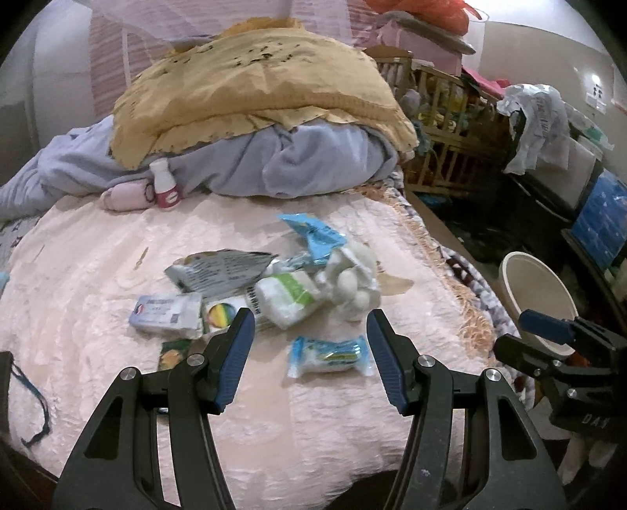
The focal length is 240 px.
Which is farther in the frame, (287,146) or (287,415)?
(287,146)

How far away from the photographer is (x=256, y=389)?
21.0cm

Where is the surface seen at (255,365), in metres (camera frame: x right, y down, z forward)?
(-0.058, 0.114, 0.232)

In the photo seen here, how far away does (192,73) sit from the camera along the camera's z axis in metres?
0.354

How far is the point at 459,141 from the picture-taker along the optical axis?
93.9 cm

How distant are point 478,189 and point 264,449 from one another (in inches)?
61.33

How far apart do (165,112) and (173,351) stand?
1.407 feet

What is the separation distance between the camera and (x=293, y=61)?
0.363 meters

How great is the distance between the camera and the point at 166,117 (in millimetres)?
358

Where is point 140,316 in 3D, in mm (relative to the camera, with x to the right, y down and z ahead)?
(-214, 76, 243)

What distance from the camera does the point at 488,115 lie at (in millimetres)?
839

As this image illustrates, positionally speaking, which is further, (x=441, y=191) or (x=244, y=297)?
(x=441, y=191)

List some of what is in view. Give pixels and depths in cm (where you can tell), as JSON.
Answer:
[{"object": "grey foil bag", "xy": [221, 272], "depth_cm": 26.8}, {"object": "dark green wrapper", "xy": [173, 355], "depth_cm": 20.7}, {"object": "pink bedspread", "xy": [98, 274]}, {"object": "white-blue pack", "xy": [167, 316], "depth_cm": 23.3}, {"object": "blue-and-white tissue packet", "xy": [328, 355], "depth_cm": 21.5}, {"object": "pink pouch", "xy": [124, 198], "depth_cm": 41.0}]

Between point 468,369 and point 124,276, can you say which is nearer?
point 468,369

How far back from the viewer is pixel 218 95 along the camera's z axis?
0.350 meters

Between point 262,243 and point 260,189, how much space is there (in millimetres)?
110

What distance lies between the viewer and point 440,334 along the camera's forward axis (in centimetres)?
24.4

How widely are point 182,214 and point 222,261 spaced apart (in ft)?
0.780
